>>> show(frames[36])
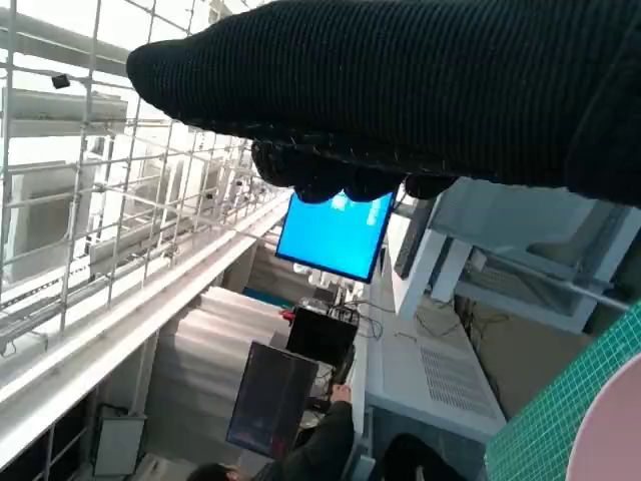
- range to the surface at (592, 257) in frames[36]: 110.3 cm
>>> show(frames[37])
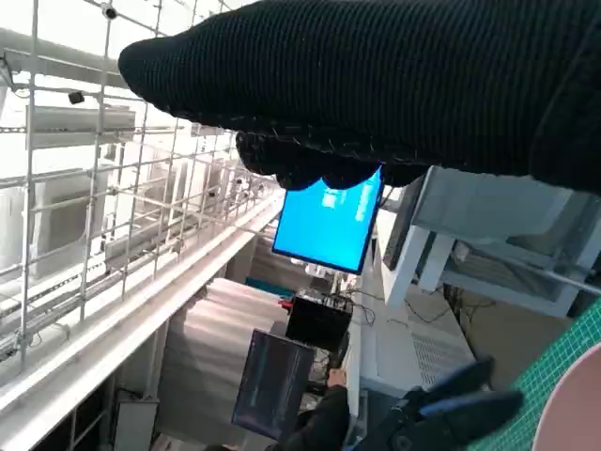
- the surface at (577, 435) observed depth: 23.9 cm
